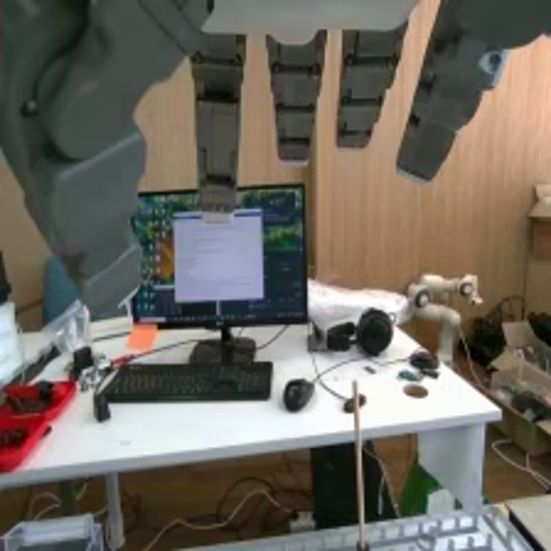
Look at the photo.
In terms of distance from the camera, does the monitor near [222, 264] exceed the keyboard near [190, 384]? yes
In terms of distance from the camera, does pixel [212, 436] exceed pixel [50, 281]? no
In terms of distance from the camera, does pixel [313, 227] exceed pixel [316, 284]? yes
